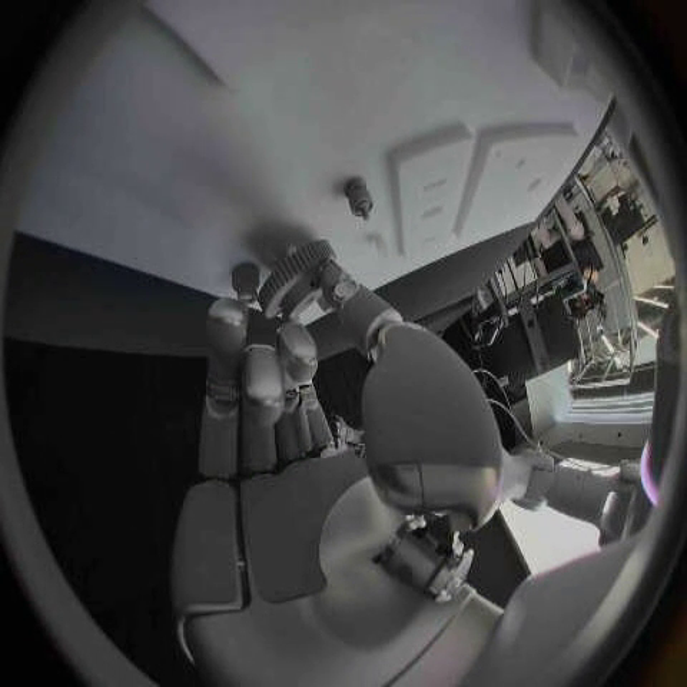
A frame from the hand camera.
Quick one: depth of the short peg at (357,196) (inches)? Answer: 3.8
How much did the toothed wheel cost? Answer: I can't tell from the photo.
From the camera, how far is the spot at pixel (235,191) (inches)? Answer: 3.1
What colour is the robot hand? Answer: The robot hand is grey.
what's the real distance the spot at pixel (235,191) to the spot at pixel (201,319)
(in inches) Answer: 5.6
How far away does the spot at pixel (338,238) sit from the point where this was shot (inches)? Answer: 5.6
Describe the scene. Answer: A robot hand is holding a toothed, gear-like wheel beside a pale surface with a small peg-like part and some flat raised shapes on it. Equipment and cables are visible in a cluttered room on the right. The view is round and distorted, with dark edges.
